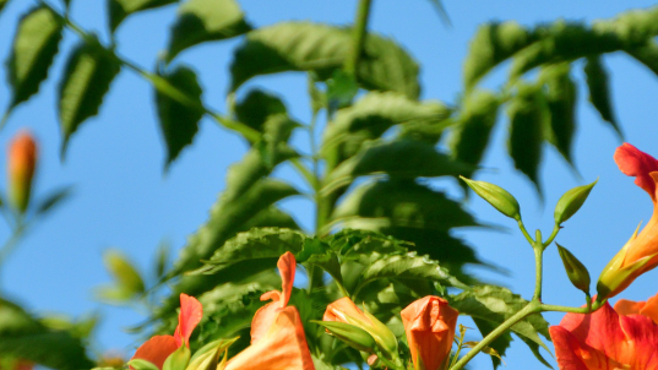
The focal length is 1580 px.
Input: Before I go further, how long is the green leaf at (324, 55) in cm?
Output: 6.1 cm
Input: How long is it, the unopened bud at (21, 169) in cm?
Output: 4.2 cm
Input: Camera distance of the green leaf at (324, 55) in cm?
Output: 53.5 cm
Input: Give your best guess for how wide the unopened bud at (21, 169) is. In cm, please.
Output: 1.4 cm
